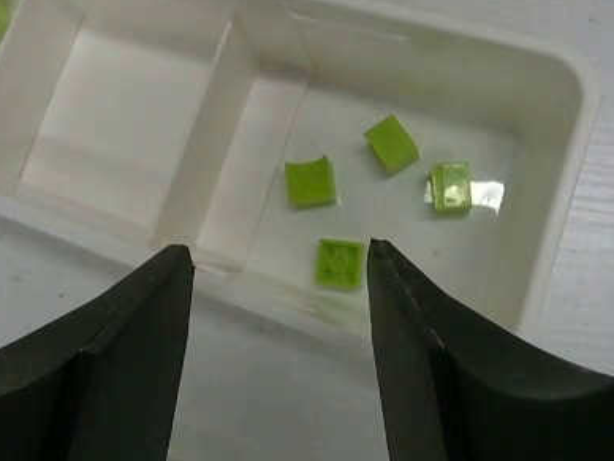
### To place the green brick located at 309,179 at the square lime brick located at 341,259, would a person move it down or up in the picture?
down

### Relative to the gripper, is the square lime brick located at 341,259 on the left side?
no

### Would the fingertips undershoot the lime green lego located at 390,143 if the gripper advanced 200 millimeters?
no

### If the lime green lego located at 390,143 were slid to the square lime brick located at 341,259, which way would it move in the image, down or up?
down

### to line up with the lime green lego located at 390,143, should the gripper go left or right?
right

